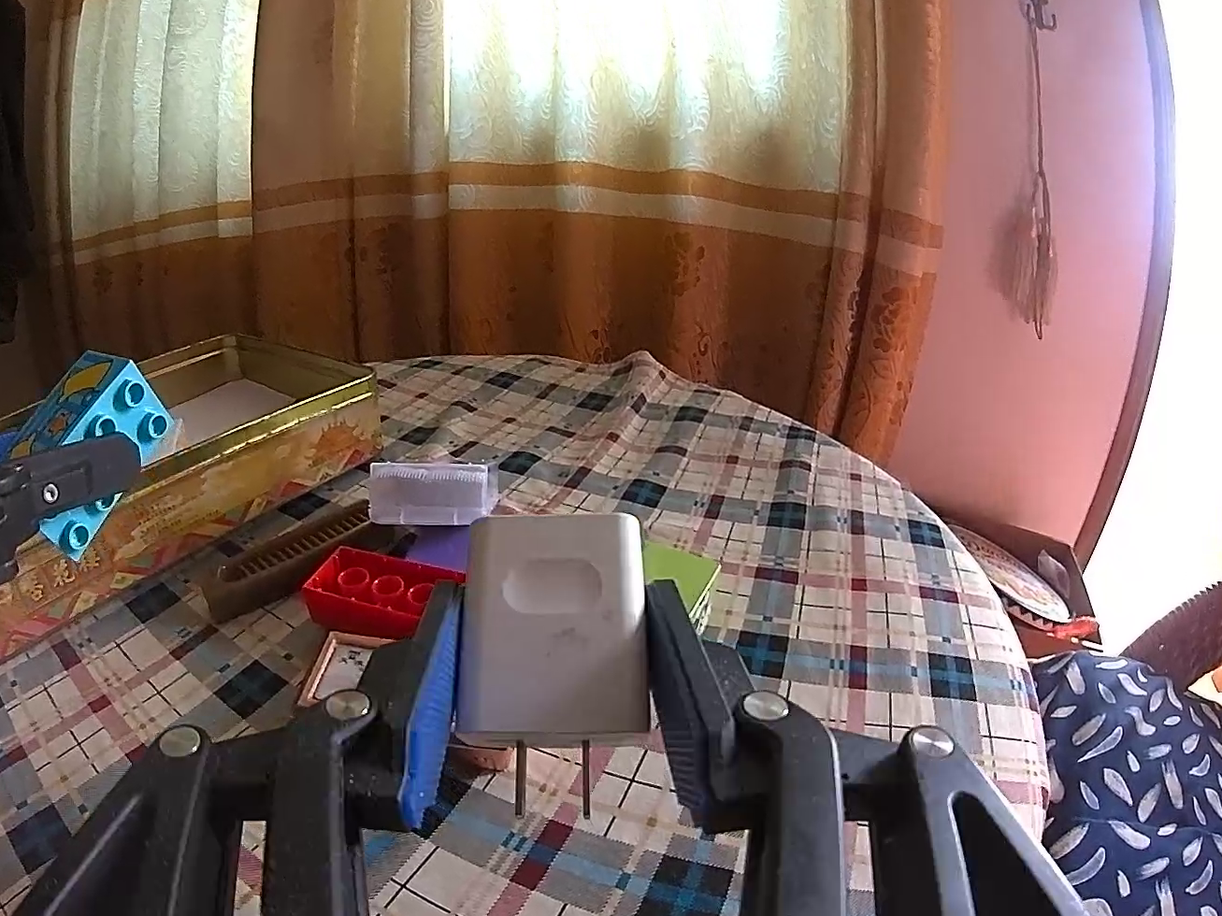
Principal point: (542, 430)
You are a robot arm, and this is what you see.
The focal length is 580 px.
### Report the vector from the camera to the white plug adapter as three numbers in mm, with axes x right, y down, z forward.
[1, 34, 104]

